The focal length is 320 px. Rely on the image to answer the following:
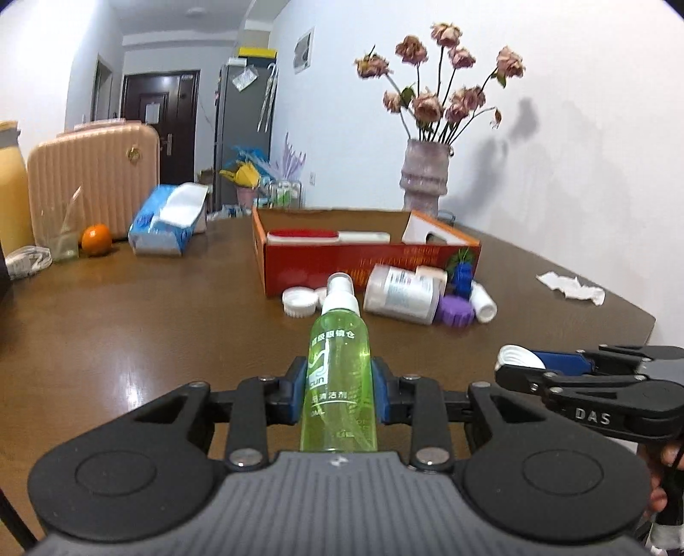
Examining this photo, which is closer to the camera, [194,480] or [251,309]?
[194,480]

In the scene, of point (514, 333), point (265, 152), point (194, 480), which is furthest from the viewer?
point (265, 152)

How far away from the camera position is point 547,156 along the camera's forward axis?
0.67 m

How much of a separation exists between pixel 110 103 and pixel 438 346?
4.68m

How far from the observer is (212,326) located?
31.8cm

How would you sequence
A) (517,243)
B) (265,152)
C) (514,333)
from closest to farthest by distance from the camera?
(514,333), (517,243), (265,152)

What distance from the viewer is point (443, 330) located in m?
0.35

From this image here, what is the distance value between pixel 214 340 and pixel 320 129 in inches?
77.45

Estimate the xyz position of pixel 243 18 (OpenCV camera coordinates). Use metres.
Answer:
(-1.203, -3.317, 2.795)

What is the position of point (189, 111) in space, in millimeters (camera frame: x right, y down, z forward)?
(-2219, -2549, 3812)

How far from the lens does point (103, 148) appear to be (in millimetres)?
446

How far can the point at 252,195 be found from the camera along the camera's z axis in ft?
8.52

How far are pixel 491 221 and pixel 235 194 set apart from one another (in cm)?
270.0

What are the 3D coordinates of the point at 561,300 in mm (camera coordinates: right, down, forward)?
(393, 27, 471)

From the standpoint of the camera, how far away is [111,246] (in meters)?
0.52

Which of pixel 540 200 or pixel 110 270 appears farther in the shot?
pixel 540 200

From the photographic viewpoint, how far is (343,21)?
145.8 cm

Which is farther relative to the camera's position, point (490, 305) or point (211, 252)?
point (211, 252)

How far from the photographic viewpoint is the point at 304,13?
1954 millimetres

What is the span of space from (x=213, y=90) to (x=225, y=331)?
16.077 ft

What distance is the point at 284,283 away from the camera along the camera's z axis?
0.38 m

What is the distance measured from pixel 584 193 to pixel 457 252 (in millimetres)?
484

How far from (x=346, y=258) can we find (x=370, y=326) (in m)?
0.09
